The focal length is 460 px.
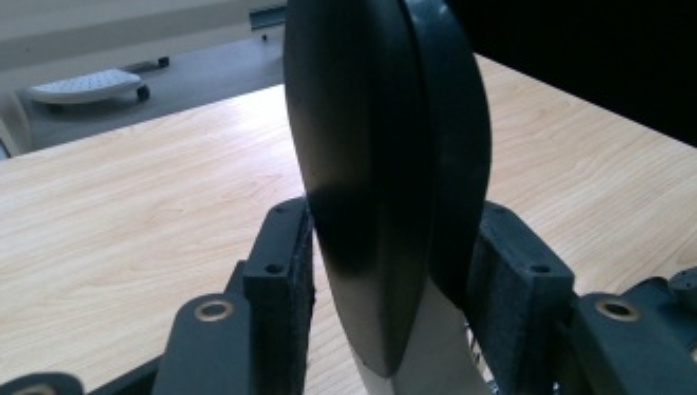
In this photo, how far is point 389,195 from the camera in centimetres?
7.4

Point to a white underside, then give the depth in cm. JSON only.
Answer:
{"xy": [429, 377], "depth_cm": 9.3}

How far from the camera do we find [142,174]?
1.488 ft

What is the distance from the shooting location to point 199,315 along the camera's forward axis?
6.8cm

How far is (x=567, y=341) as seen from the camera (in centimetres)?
7.1

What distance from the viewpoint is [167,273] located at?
0.35 meters

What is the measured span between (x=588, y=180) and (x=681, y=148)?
129 millimetres

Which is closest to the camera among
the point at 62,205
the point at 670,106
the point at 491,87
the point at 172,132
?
the point at 62,205

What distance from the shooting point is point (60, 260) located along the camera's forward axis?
36.2 cm

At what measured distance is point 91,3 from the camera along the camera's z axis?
1265 mm

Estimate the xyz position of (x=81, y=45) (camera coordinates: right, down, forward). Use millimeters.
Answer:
(-770, -438, 1306)

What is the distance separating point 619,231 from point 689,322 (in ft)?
0.34

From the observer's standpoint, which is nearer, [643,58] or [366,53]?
[366,53]

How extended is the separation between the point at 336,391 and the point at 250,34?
1.50m

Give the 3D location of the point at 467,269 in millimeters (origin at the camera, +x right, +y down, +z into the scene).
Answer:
(22, 13, 85)

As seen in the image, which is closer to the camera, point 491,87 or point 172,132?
point 172,132

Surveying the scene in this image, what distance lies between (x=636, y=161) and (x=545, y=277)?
472 millimetres

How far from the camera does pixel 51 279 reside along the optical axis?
34.6 centimetres
